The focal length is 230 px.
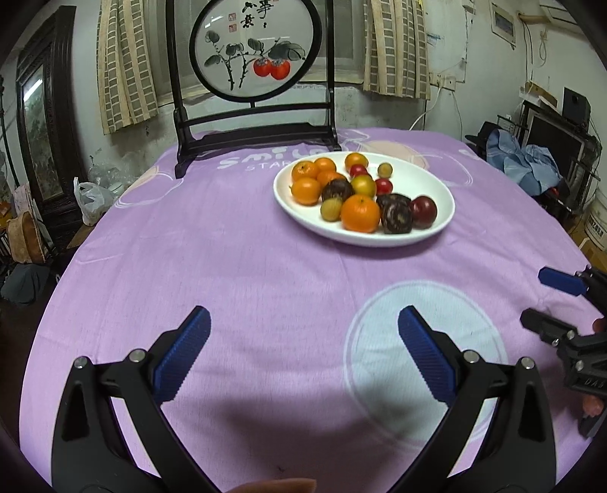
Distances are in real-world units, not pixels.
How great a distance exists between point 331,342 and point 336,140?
1.327ft

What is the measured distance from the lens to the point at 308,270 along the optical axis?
23.1 cm

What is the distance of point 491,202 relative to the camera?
1.043 feet

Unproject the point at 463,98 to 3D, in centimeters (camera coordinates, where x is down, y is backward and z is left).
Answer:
(-82.1, -92.0, -92.4)

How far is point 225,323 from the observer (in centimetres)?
18.6

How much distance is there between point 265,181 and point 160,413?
0.372 m

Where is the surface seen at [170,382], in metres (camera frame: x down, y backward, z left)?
(0.051, -0.063, 0.048)

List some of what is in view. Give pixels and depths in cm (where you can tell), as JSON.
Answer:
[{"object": "round painted screen", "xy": [252, 49], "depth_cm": 34.6}, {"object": "white plate", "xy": [442, 207], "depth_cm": 27.8}, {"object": "blue cloth", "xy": [524, 157]}]

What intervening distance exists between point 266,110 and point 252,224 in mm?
300

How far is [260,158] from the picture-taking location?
454mm

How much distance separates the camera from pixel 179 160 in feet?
1.428

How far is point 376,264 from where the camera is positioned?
233mm

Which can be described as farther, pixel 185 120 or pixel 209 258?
pixel 185 120

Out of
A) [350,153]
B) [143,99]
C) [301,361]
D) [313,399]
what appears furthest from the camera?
[143,99]

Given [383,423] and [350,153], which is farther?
[350,153]

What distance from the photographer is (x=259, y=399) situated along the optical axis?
137 mm

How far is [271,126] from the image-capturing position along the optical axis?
0.474 meters

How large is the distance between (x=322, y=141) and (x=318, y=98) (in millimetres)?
631
